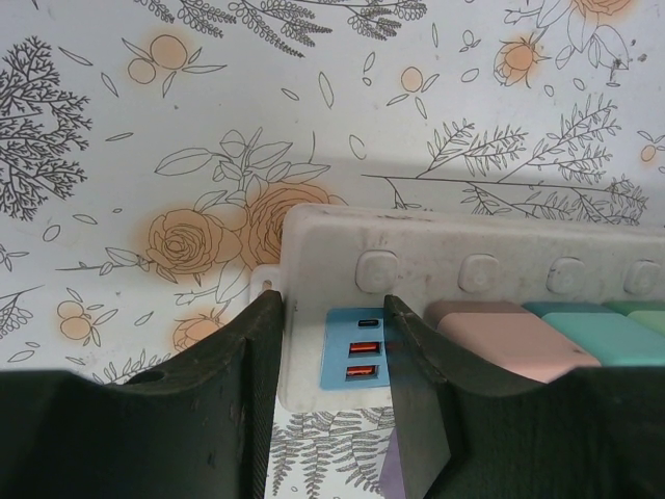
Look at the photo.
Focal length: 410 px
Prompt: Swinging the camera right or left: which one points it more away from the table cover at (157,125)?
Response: right

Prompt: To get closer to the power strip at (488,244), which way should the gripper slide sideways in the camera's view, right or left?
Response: right

